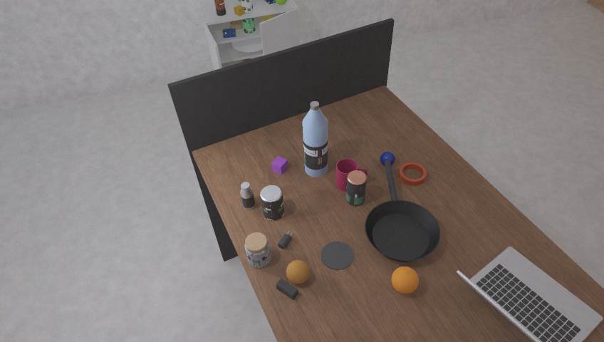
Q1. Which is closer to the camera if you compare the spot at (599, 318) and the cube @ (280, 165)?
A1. The spot at (599, 318)

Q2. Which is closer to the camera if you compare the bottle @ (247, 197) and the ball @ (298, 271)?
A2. The ball

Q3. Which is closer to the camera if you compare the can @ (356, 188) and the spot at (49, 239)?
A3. The can @ (356, 188)

